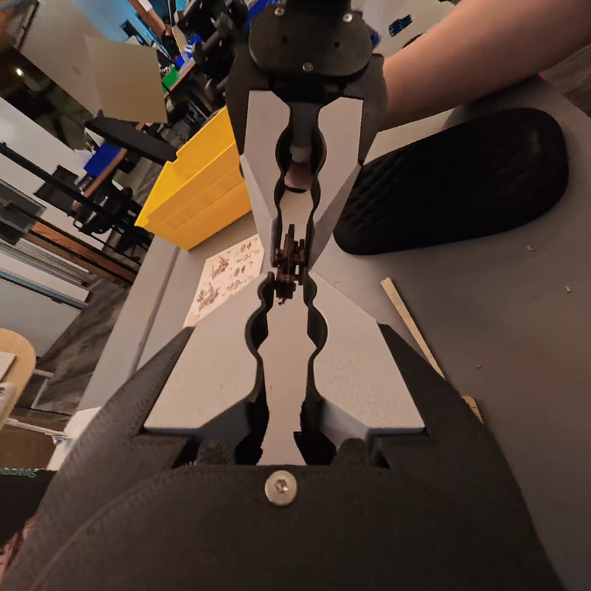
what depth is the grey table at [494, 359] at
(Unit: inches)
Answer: 6.8 inches
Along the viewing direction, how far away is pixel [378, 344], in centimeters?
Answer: 8.7 centimeters
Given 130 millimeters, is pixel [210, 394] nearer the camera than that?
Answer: yes
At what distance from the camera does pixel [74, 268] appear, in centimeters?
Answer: 396.7 centimeters
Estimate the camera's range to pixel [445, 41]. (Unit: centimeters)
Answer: 24.4 centimeters
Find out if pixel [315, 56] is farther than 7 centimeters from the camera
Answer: yes
